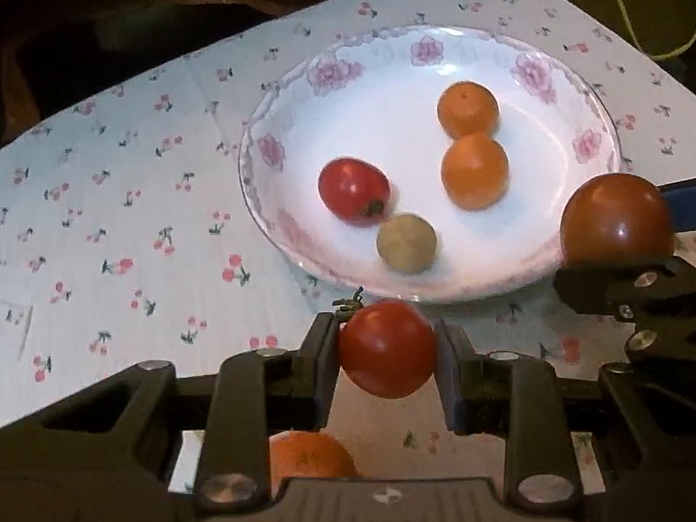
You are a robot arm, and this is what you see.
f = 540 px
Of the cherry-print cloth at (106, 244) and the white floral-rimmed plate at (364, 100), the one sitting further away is the white floral-rimmed plate.
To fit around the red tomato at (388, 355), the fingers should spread 26 mm.
